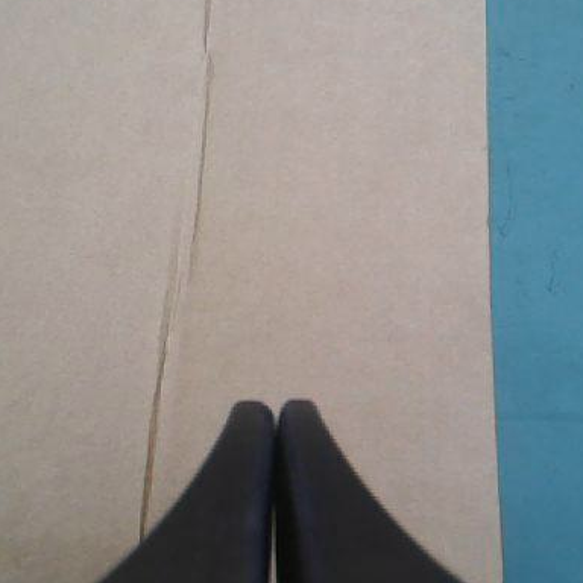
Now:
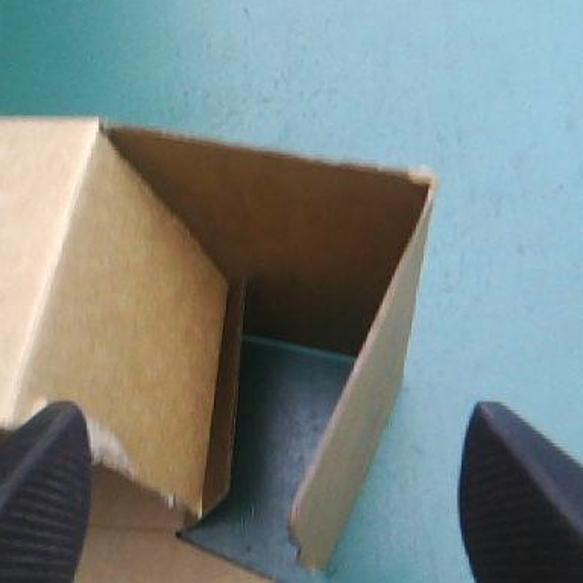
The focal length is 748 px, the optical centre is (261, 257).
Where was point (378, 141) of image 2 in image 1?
out of view
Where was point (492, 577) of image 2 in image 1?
on the gripper
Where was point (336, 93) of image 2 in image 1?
out of view
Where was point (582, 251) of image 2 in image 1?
out of view
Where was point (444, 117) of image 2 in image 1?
out of view
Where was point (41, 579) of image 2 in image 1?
on the gripper
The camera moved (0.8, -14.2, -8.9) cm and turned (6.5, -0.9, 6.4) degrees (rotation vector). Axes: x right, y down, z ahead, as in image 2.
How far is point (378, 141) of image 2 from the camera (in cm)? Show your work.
In image 1: out of view, so can't triangulate
Estimated depth ≈ 43.3 cm
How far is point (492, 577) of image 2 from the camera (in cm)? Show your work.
In image 1: it moves with the camera, so can't triangulate
Estimated depth ≈ 10.7 cm
